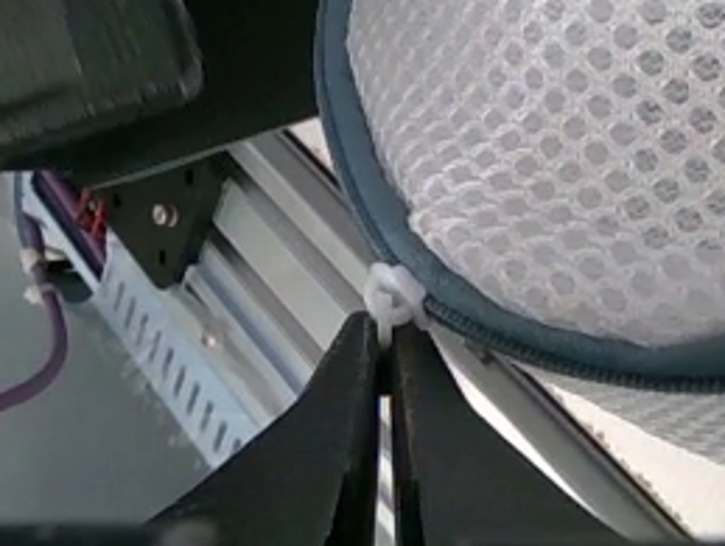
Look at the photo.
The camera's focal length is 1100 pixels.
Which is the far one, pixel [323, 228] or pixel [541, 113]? Pixel [323, 228]
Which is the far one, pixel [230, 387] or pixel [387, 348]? Pixel [230, 387]
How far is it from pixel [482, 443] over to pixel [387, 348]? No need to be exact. 4 centimeters
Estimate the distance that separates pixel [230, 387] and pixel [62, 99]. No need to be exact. 34 centimeters
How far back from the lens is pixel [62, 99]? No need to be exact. 11 centimeters
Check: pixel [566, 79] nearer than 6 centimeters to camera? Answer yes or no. No
